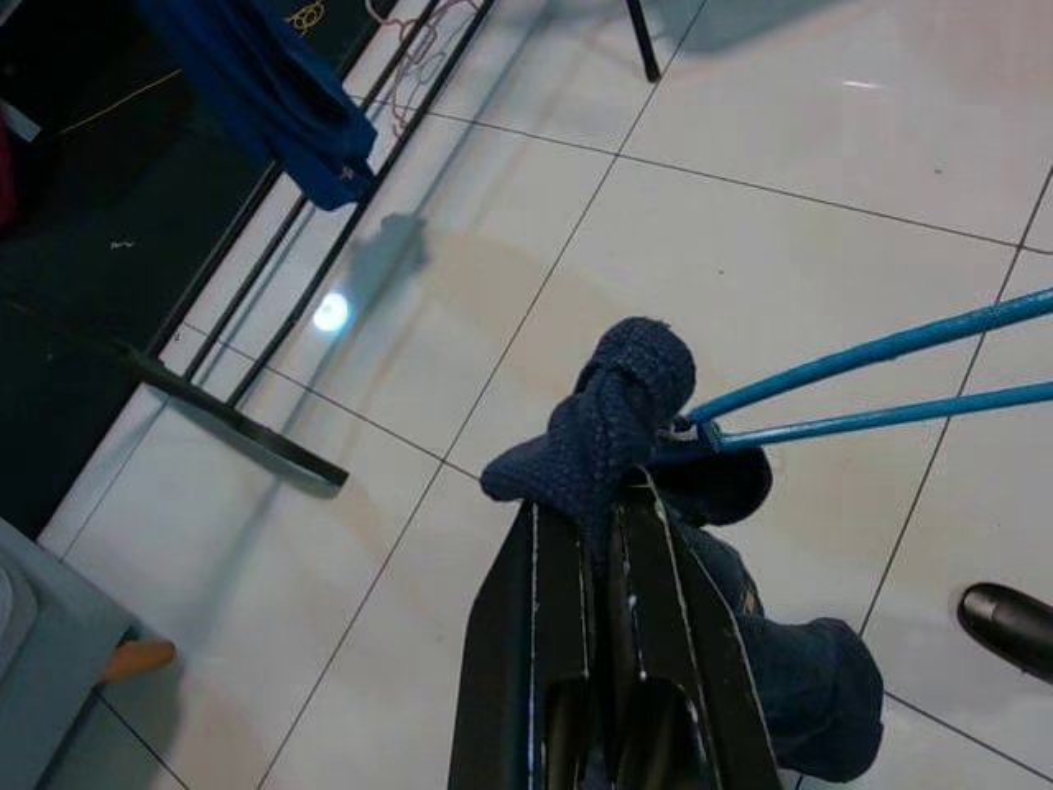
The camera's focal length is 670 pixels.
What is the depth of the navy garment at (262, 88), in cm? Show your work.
Real size: about 14.2 cm
Opposite edges: (223, 119), (312, 51)
Size in the image = sqrt((312 - 223)^2 + (119 - 51)^2) = 112 px
Depth = focal length * real size / size in the image = 670 * 14.2 / 112 = 84.9 cm
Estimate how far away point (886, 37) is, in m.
1.030
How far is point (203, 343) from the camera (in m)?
1.223
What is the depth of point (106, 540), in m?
1.151
